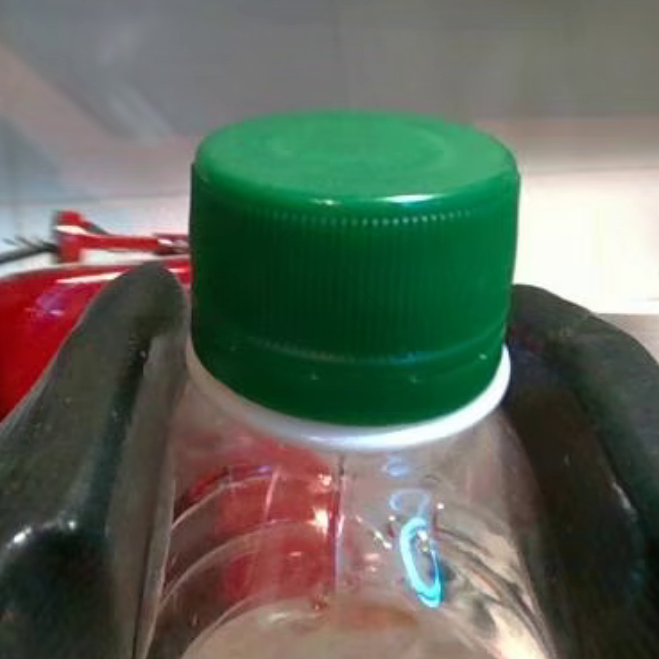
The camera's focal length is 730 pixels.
Measured side to side, is the ribbed green cap seen at (353, 264) larger than 1 centimetre? Answer: Yes.
